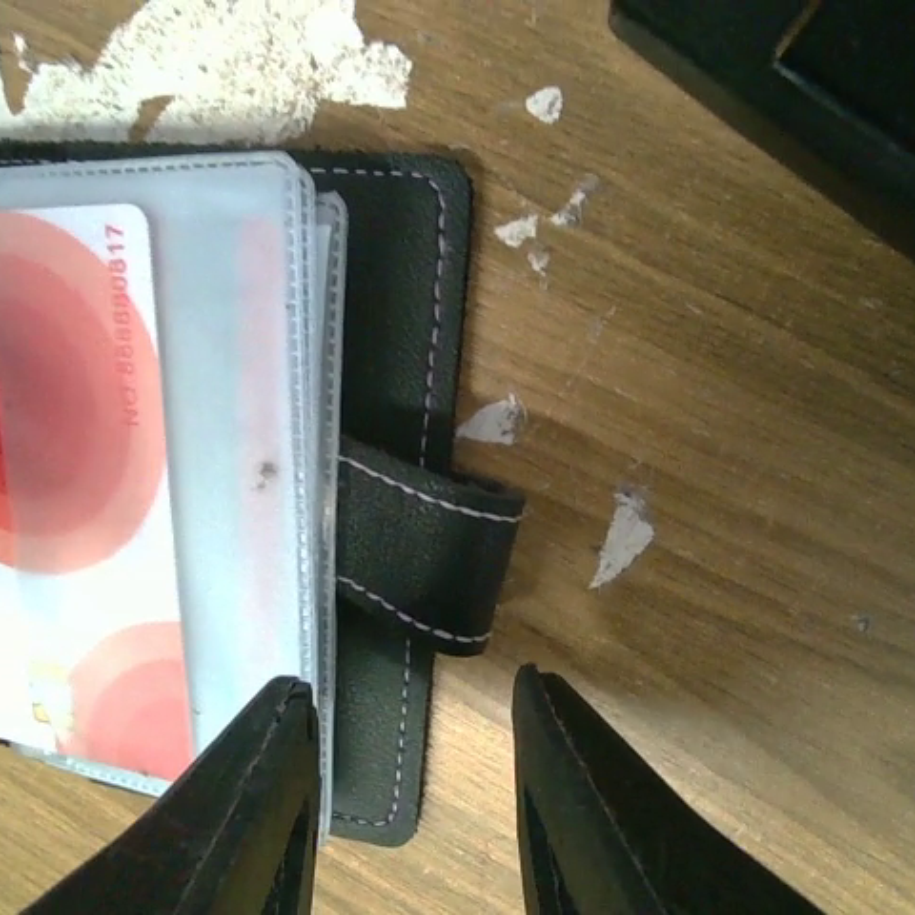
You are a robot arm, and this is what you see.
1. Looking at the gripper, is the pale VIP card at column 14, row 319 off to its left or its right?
left
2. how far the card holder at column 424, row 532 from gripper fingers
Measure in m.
0.024
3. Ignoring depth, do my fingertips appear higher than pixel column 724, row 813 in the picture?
yes
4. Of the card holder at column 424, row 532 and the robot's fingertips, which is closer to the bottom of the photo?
the robot's fingertips
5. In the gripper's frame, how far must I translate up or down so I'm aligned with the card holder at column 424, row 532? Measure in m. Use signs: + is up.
0.022
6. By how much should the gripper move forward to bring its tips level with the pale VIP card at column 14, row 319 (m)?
0.032
